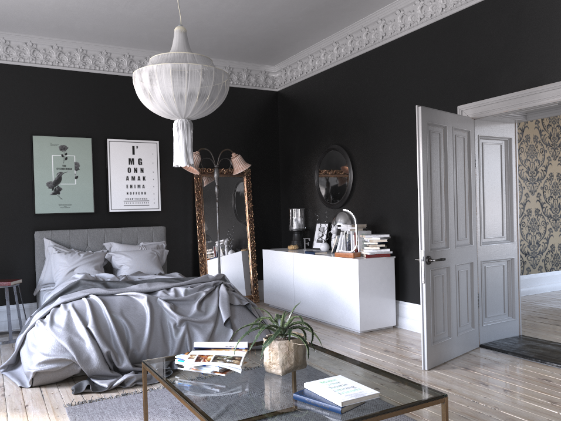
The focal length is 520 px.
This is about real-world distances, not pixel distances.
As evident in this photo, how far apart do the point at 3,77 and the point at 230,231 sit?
3828 millimetres

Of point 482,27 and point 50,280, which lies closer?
point 482,27

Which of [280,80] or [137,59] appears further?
[280,80]

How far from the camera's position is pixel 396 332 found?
20.2 feet

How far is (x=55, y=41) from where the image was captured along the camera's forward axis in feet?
23.3

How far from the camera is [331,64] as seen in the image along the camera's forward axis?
7541 mm

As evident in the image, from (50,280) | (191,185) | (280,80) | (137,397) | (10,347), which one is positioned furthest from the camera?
(280,80)

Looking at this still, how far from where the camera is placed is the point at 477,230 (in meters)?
5.45

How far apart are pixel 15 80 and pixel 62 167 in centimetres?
127

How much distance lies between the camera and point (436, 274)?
483 centimetres

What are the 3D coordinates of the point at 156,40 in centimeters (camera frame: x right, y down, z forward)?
(-173, -238, 730)

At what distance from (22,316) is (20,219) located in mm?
1296

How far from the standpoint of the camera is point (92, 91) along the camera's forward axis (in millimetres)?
7430

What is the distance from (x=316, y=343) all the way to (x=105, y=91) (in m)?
4.67

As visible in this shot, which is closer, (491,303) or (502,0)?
(502,0)

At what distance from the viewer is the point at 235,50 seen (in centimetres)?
785

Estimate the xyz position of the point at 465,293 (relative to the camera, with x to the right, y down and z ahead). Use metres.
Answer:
(1.85, 0.84, 5.23)

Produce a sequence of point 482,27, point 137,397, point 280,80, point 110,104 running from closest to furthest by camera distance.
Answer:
point 137,397 → point 482,27 → point 110,104 → point 280,80

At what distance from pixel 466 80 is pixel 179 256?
479cm

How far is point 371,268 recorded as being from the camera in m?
6.15

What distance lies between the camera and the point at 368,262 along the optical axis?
6.14m

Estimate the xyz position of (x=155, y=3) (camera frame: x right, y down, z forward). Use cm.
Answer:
(-144, -239, 603)

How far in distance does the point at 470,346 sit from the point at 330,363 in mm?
2801
